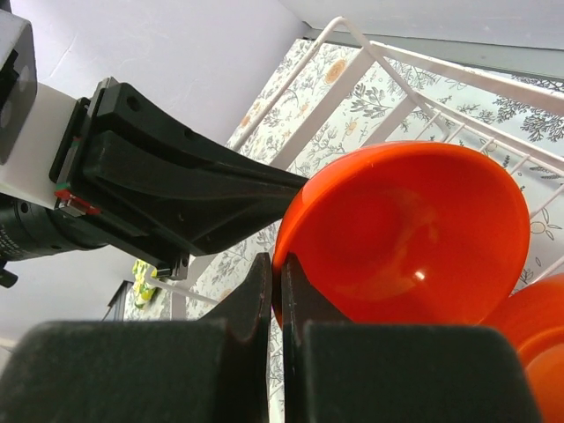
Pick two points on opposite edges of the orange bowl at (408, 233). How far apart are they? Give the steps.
Real span ≈ 10.1 cm
Edge pixels: (279, 231), (529, 233)
Apparent span = √((529 − 279)² + (233 − 231)²) = 250 px
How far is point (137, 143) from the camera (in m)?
0.169
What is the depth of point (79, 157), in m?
0.149
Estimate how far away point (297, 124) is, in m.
0.513
